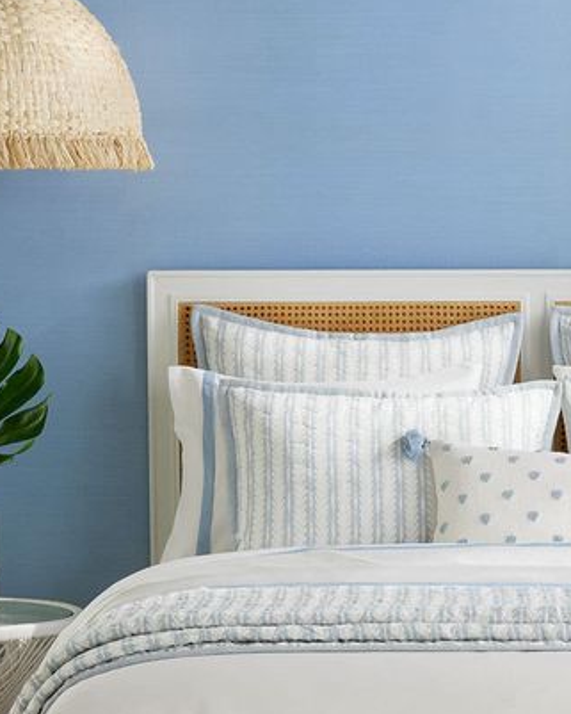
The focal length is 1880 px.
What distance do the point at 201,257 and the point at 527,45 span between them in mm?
907

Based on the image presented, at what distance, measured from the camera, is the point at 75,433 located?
14.7 ft

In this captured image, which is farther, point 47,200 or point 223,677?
point 47,200

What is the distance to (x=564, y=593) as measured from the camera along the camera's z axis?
287 cm

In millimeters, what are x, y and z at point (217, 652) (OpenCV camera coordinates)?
(-100, 440, 2805)

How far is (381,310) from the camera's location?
4.35m

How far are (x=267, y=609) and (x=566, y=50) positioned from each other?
6.53 ft

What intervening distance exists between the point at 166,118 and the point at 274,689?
202 cm

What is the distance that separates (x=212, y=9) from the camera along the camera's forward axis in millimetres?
4431

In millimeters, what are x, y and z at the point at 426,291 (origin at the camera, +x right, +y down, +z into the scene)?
(325, -152, 4345)

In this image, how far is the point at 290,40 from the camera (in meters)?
4.42

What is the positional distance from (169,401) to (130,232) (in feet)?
1.35

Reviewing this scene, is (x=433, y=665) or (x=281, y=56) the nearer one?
(x=433, y=665)

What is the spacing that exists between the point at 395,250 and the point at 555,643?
5.85ft

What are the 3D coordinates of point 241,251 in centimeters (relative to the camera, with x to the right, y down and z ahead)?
(-10, -25, 443)

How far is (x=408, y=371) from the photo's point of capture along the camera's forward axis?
4176 mm

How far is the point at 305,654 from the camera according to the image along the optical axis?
278 centimetres

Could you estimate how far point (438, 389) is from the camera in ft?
13.4

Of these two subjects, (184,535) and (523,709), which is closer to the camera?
(523,709)

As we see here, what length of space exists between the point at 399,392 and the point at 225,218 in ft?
2.21

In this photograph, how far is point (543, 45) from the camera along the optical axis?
14.3 ft
